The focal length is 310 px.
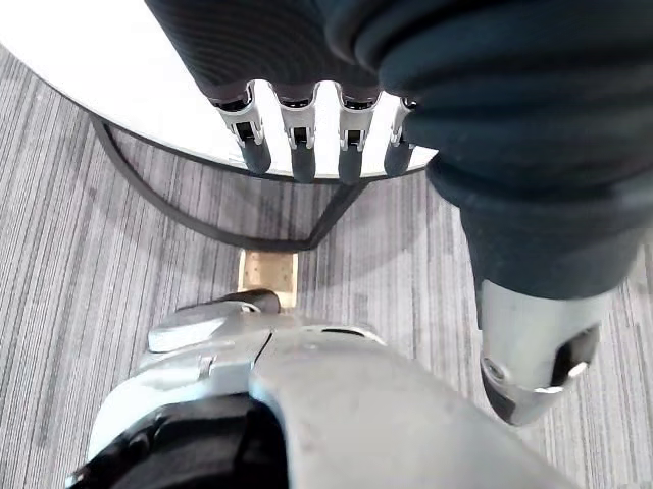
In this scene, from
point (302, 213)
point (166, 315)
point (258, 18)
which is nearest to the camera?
point (258, 18)

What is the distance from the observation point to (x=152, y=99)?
0.25m

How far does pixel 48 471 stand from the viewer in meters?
0.45

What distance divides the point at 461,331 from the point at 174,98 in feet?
2.12

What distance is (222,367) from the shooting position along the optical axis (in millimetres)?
135

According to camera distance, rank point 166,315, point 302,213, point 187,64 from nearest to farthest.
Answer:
1. point 187,64
2. point 166,315
3. point 302,213

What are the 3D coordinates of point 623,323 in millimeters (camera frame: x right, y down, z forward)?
(697, 168, 743)

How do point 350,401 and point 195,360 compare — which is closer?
point 350,401

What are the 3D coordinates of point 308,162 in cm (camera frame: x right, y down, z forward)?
(-1.5, -5.1, 17.0)

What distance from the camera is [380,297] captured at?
2.066 feet

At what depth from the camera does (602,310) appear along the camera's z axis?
90 mm

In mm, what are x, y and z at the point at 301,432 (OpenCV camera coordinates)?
(-11, 56, 97)

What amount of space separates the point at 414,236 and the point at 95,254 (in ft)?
1.99

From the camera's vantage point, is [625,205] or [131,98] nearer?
[625,205]

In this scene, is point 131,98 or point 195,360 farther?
point 131,98

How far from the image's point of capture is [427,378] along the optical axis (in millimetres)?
133

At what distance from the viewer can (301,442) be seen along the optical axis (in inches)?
3.72

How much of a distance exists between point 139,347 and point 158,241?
18.2cm

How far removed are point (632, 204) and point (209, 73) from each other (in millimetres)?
104

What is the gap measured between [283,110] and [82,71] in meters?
0.22

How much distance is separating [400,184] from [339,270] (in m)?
0.25

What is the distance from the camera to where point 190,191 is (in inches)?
23.08

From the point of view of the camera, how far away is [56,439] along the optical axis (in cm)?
45.8
